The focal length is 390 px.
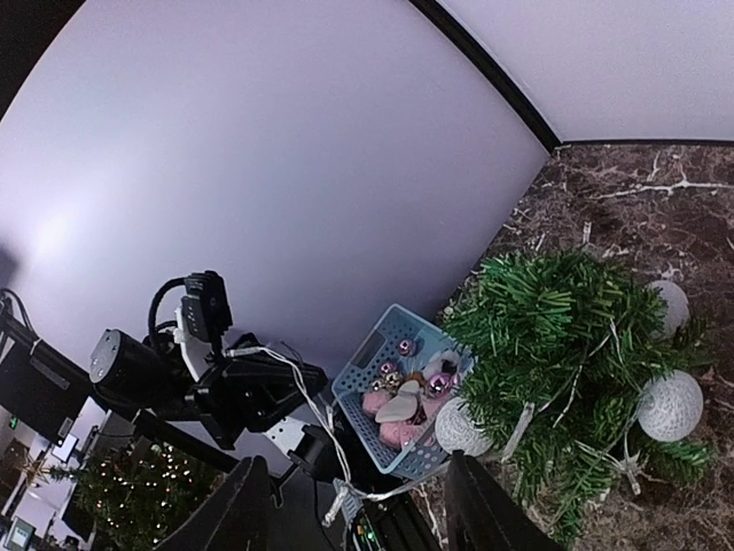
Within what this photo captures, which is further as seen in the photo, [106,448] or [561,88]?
[106,448]

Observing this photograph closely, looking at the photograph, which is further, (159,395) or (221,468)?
(221,468)

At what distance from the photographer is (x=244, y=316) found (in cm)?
71.0

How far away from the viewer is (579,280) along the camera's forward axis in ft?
0.642

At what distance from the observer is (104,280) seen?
2.035 feet

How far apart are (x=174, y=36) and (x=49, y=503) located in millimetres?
3755

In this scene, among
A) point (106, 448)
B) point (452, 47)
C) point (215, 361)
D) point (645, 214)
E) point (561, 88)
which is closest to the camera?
point (215, 361)

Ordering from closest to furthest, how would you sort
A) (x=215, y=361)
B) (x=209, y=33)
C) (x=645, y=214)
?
(x=215, y=361), (x=645, y=214), (x=209, y=33)

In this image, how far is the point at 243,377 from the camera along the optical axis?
298 millimetres

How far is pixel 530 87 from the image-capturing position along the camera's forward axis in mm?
706

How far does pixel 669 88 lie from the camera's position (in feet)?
1.407

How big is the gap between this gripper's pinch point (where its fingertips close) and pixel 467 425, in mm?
193

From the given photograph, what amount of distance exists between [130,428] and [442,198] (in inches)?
36.74

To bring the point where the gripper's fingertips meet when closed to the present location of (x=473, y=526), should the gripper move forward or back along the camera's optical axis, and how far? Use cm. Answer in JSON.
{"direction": "back", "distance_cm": 2.1}

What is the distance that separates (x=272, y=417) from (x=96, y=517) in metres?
0.632

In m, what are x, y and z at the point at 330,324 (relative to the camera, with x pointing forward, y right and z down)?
(0.759, -0.049, 0.093)

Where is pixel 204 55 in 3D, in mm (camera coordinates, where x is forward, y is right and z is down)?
(585, -268, -389)

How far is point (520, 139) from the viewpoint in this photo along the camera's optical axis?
0.789 m

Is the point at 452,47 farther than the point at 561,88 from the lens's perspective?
Yes

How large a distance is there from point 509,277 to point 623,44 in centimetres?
53.9

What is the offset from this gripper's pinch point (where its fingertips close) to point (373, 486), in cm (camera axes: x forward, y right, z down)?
(47.9, 2.7, 28.6)

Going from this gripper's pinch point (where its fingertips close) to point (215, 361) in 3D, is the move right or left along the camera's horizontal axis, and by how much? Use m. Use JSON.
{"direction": "left", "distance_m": 0.121}

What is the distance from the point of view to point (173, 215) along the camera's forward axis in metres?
0.636

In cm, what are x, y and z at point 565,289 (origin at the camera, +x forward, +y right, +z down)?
(19.4, 11.5, 0.7)

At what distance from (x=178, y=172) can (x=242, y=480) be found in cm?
65.2

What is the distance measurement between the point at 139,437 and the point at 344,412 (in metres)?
0.553

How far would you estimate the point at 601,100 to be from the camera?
0.578 m
